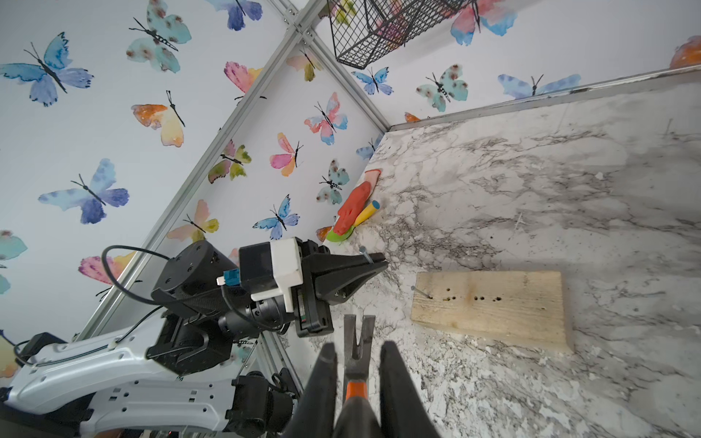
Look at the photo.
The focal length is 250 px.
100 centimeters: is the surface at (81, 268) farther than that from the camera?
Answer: No.
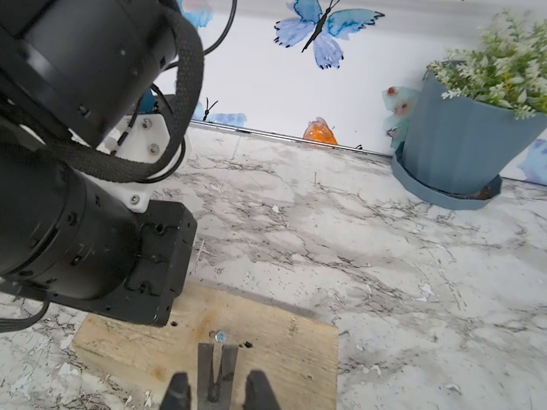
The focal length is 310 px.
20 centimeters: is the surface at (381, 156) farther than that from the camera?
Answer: Yes.
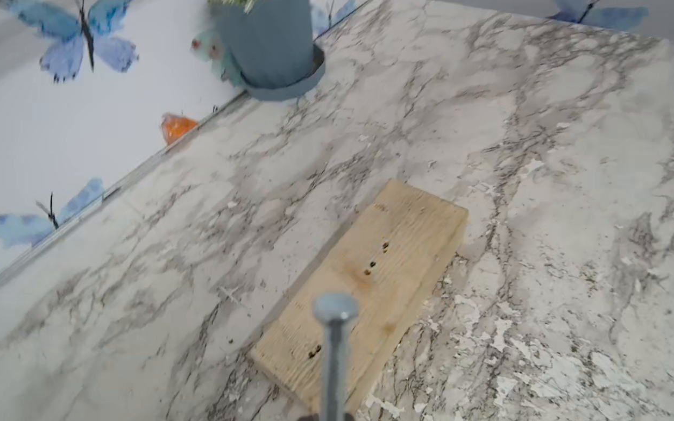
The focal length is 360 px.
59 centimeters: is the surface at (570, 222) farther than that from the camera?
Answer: No.
